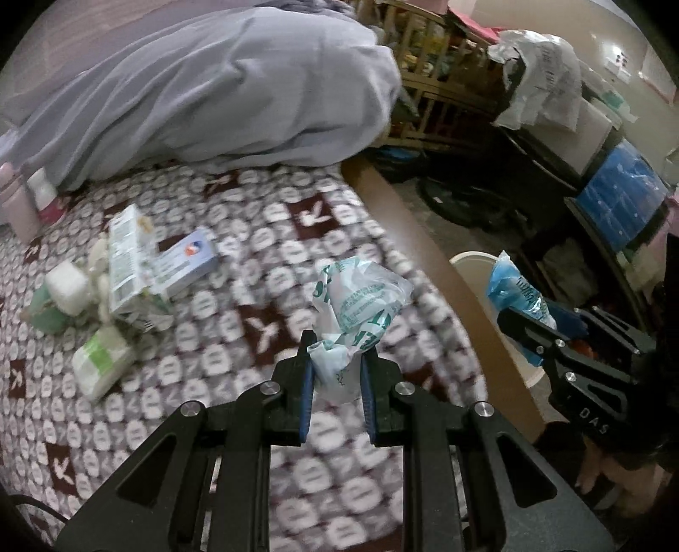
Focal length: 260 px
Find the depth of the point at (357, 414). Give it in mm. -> 179
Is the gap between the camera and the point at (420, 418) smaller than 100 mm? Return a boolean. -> True
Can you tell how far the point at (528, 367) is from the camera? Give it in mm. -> 362
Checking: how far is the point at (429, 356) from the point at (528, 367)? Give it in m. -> 0.331
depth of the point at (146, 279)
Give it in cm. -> 17.5
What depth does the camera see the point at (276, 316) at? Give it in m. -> 0.222
